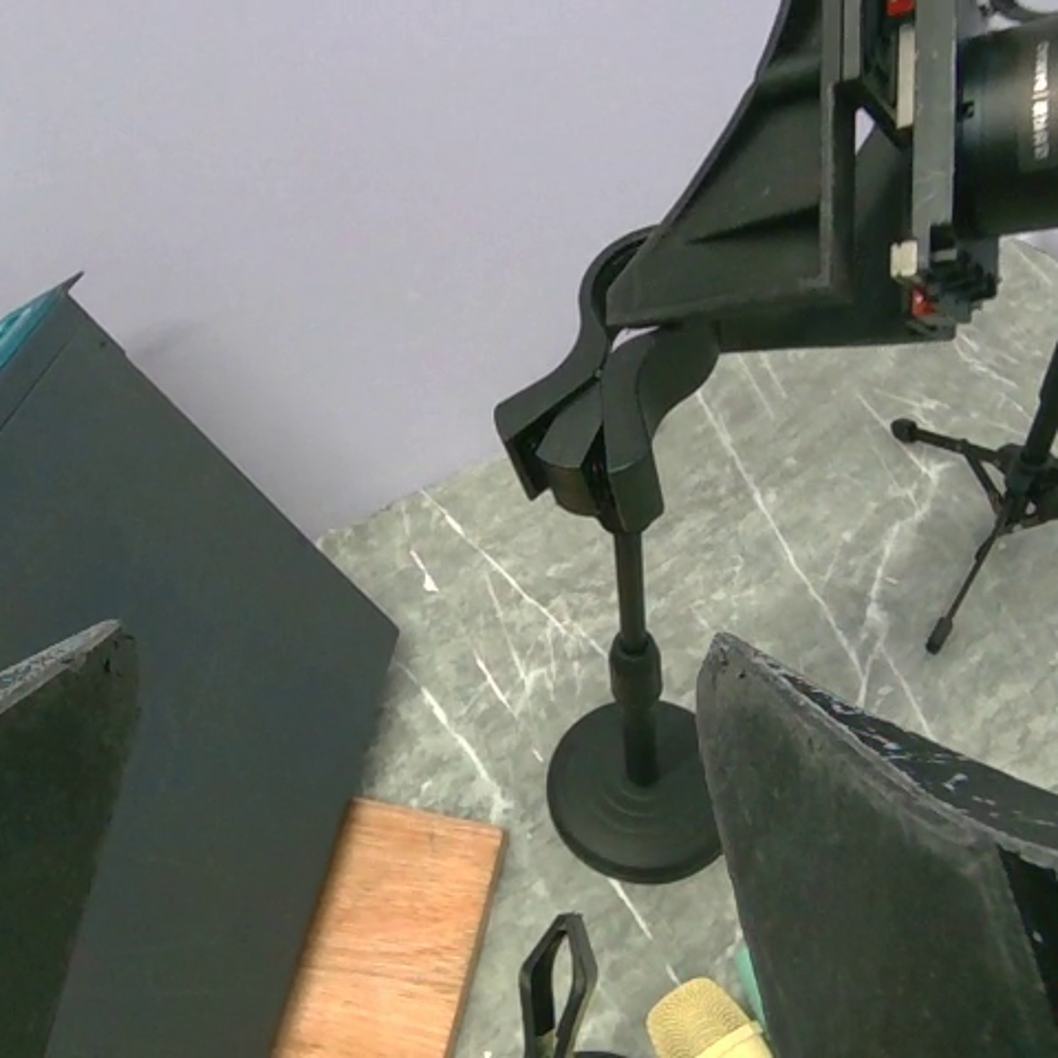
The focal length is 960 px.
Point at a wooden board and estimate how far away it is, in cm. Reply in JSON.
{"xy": [378, 1001], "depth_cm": 48.3}
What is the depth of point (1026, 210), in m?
0.26
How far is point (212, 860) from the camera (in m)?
0.46
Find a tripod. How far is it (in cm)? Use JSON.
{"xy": [1032, 490], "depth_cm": 56.9}
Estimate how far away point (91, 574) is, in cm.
43.4
